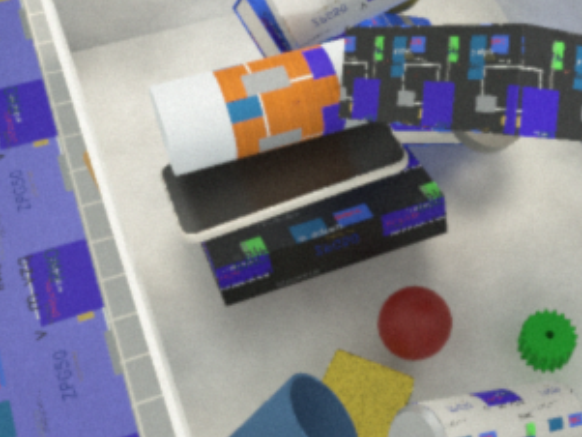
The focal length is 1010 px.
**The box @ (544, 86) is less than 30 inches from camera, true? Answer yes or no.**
Yes.

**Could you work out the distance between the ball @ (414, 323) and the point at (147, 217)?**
~9.7 inches

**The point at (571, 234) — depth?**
Approximately 32.7 inches.

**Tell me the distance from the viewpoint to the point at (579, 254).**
The point at (579, 254) sits about 32.3 inches away.

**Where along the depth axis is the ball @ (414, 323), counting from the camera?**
It's 29.1 inches away.

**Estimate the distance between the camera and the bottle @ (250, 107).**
That's 26.1 inches.

